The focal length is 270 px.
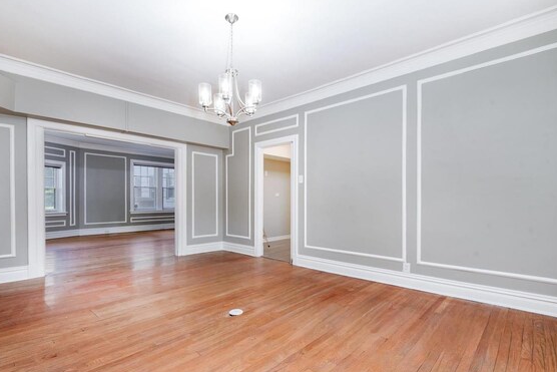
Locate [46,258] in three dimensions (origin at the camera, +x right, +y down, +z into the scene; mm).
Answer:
(-4244, 1322, 4739)

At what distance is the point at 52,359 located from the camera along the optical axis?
1.78 metres

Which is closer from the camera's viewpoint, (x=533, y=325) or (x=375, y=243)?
(x=533, y=325)

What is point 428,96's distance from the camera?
3429 millimetres

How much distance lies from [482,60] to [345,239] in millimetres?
2622

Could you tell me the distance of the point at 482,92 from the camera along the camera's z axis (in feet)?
10.2

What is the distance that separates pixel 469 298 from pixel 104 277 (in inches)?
179

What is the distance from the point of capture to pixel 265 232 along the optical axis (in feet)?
22.3

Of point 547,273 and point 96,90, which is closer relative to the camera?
point 547,273

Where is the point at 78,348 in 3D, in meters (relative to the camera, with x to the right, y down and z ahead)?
(-1.49, 1.21, 1.92)

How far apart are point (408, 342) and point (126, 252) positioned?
5.26m

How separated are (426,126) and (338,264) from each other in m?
2.18

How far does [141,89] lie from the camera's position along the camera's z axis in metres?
4.27

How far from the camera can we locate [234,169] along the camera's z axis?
5645mm

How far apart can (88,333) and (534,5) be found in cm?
482

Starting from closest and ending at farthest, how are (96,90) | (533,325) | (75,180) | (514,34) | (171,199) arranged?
(533,325)
(514,34)
(96,90)
(75,180)
(171,199)

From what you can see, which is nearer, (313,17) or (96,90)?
(313,17)

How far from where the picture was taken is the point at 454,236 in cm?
319

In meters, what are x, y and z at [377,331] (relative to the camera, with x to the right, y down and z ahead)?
(0.83, 1.23, 2.32)

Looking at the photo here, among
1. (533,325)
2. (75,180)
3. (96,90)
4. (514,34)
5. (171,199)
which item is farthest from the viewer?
(171,199)

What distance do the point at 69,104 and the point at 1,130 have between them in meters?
0.85

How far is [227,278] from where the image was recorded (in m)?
3.76

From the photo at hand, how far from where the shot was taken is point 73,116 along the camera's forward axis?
3756 millimetres
